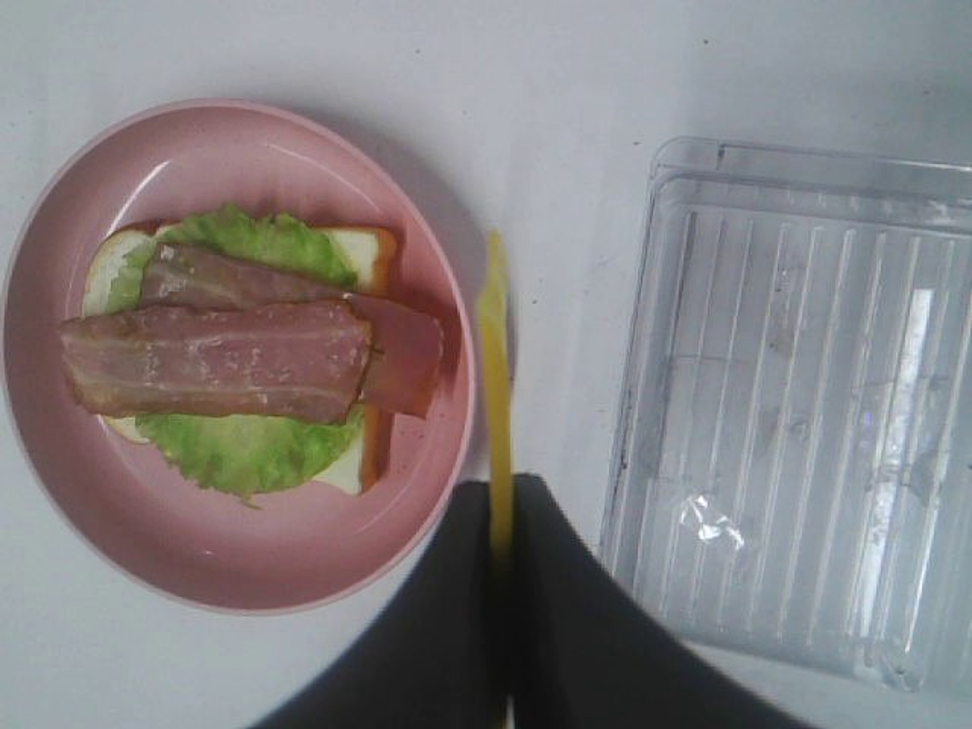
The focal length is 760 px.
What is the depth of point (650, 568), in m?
0.309
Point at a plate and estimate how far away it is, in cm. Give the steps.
Pixel: (170, 163)
Endpoints: (239, 102), (239, 609)
Apparent size = 609 - 102 = 507 px
Actual size ~ 20.9 cm
Depth = focal length * actual size / apparent size = 760 * 20.9 / 507 = 31.3 cm
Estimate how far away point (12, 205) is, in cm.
35.3
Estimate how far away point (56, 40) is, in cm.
33.9
